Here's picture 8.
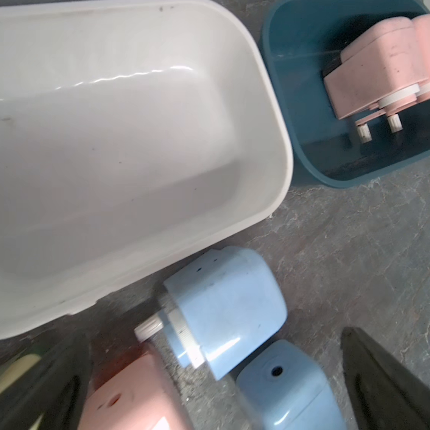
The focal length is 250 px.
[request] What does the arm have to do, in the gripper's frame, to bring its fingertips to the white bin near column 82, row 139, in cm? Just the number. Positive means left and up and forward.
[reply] [11, 4, 14]
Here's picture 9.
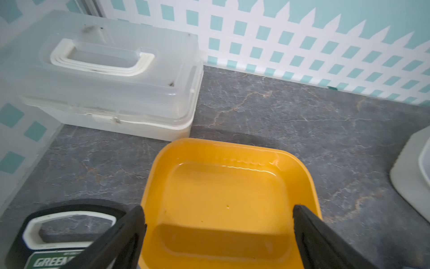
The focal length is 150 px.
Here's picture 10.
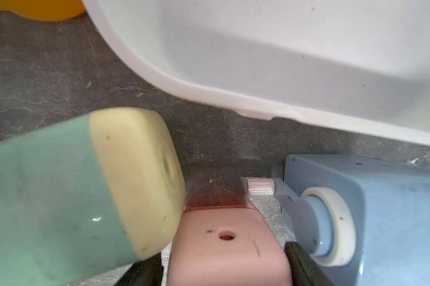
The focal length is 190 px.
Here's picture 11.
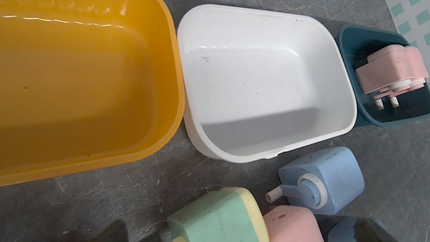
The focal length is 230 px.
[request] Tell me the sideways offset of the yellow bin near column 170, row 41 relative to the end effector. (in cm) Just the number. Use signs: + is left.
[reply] 6
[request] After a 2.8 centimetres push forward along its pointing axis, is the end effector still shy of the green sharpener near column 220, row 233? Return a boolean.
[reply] true
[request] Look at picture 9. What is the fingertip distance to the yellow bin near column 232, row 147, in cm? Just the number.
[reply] 16
